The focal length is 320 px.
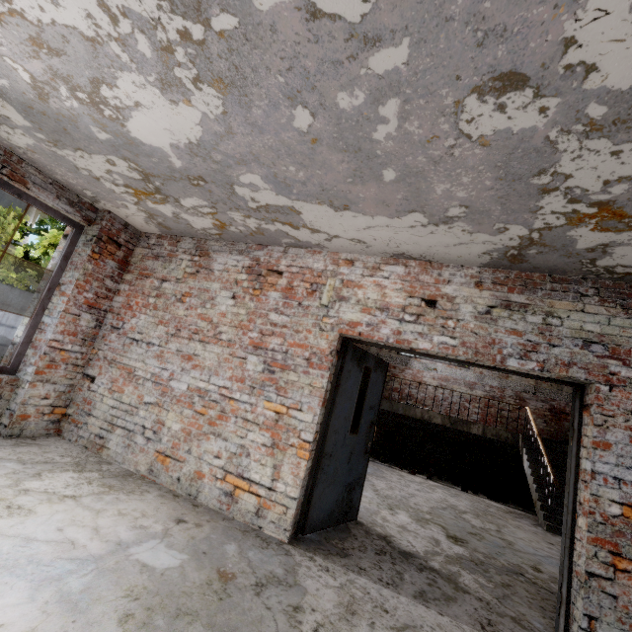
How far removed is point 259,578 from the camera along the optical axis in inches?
98.1

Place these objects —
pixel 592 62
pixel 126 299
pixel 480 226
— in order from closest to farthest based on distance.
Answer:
1. pixel 592 62
2. pixel 480 226
3. pixel 126 299

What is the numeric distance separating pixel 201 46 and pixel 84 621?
3.28 meters

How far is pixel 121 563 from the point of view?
225 cm

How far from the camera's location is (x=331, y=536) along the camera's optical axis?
11.7ft

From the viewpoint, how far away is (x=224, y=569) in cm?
249

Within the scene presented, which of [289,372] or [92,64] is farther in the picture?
[289,372]

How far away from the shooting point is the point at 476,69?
1.56 metres

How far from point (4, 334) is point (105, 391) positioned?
16799 millimetres

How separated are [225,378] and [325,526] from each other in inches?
82.7

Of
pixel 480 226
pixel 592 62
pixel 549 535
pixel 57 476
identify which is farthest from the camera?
pixel 549 535

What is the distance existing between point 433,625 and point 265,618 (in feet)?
4.54

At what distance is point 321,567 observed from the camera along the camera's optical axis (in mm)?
2883

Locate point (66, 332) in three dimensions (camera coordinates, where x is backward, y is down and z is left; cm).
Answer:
(-430, 22, 339)

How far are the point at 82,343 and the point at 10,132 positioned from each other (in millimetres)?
2609

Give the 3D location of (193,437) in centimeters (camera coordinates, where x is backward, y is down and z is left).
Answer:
(-378, 146, 147)

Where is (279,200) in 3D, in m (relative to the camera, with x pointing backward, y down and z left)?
(-3.16, -1.15, 0.36)

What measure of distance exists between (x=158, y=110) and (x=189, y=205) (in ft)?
4.75

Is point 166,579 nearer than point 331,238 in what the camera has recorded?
Yes

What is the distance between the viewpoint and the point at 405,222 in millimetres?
2969

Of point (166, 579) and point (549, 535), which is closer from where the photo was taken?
point (166, 579)

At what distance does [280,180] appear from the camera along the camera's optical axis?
9.29ft

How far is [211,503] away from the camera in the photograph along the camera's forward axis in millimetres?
3486
